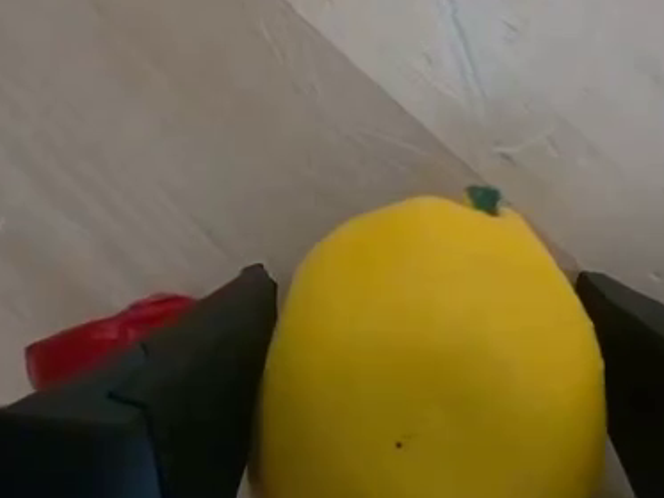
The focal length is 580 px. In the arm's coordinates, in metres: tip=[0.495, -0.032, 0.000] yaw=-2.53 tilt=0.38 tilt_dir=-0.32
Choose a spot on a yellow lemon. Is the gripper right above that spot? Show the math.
Yellow lemon: at (428, 353)
Going straight down, the gripper lands at: (437, 292)
Error right in the picture ≈ 0.004 m
Error up in the picture ≈ 0.000 m
Picture right, in the arm's axes = (cos(yaw), sin(yaw)) = (cos(-2.53), sin(-2.53)) = (-0.819, -0.574)
Picture up, in the arm's axes = (-sin(yaw), cos(yaw)) = (0.574, -0.819)
Move = error right · picture right + error up · picture up = 0.004 · (-0.819, -0.574) + 0.000 · (0.574, -0.819) = (-0.003, -0.002) m
Goal = tip + move = (0.495, -0.032) + (-0.003, -0.002) = (0.492, -0.034) m
Distance to move = √((-0.003)² + (-0.002)²) = 0.004 m
Lined up (within 0.02 m)? 0.004 < 0.02, so yes
